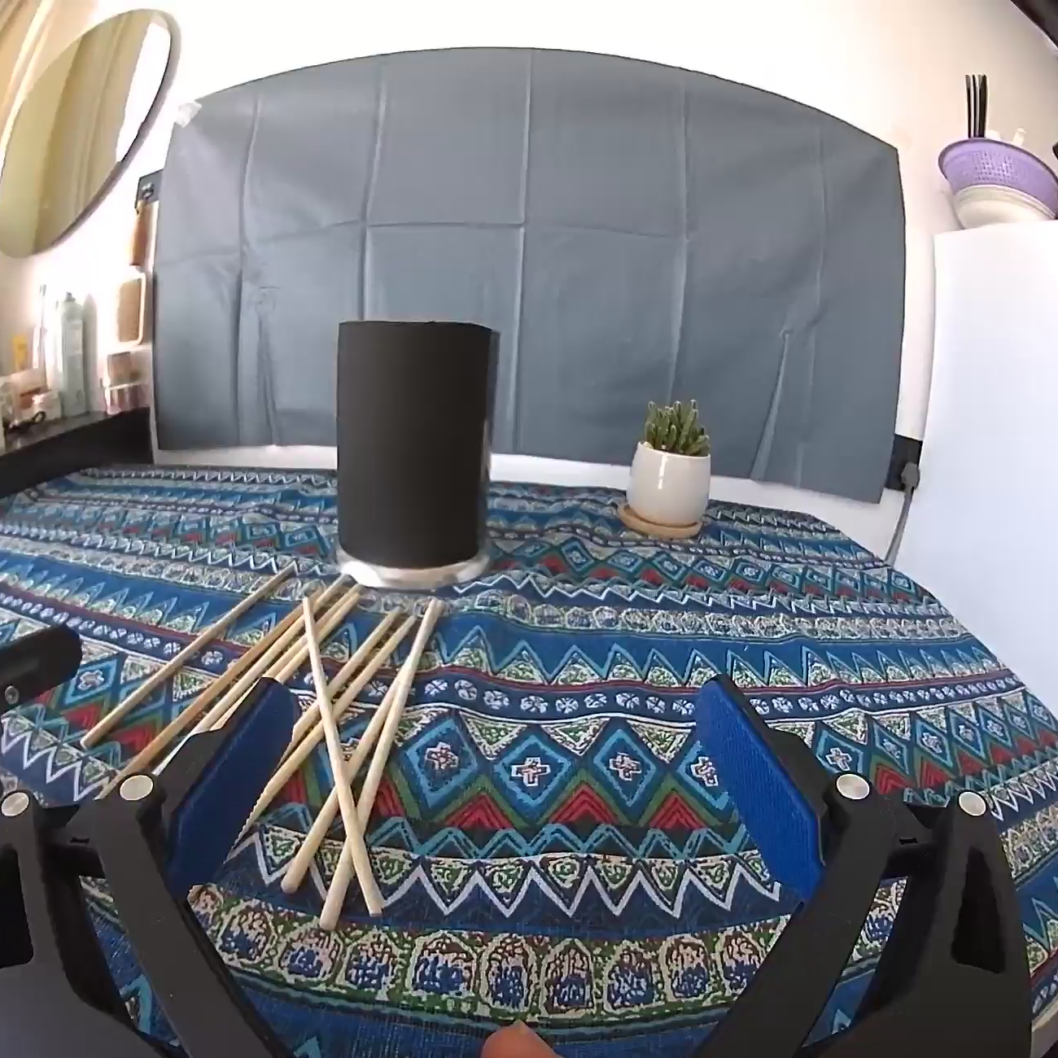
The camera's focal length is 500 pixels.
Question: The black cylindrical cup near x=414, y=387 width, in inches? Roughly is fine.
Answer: ~4 inches

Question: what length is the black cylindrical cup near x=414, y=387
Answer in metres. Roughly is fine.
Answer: ~0.16 metres

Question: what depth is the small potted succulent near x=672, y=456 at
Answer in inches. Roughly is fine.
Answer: ~16 inches

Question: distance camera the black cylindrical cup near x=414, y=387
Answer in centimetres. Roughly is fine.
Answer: ~27 centimetres

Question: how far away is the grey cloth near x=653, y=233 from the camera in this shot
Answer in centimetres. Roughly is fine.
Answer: ~52 centimetres

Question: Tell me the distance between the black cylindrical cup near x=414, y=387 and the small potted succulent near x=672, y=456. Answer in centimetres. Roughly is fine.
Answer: ~24 centimetres

